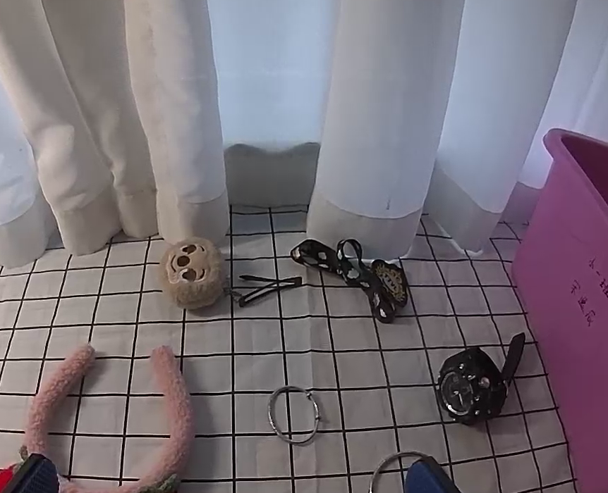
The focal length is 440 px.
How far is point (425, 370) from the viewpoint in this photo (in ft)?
1.290

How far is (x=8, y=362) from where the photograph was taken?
351mm

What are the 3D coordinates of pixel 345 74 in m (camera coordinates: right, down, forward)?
(0.039, -0.147, 0.346)

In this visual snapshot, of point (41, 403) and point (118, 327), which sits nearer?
point (41, 403)

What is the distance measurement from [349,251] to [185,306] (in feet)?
0.593

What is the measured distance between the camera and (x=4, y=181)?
0.380 meters

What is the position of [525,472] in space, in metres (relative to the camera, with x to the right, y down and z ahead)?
(0.217, 0.192, 0.324)

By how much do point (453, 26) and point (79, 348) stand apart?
17.13 inches

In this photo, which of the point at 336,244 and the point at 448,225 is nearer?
the point at 336,244

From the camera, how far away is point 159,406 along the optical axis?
0.340 m

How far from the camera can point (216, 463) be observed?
0.310 metres

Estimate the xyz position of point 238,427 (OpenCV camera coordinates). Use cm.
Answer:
(-5.2, 15.0, 33.5)

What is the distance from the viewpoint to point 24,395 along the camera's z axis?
329mm

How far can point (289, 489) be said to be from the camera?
11.82 inches

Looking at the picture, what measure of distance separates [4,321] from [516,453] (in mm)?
546

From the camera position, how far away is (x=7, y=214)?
0.398m

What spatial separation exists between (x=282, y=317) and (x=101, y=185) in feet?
0.770

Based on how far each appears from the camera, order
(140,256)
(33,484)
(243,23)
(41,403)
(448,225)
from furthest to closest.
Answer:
1. (448,225)
2. (140,256)
3. (243,23)
4. (41,403)
5. (33,484)

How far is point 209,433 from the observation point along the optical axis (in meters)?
0.327

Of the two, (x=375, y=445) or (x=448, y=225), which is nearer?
(x=375, y=445)

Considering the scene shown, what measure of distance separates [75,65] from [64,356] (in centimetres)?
28.1

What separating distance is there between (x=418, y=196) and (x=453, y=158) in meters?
0.093

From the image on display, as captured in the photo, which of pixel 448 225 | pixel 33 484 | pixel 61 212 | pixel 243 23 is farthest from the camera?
pixel 448 225
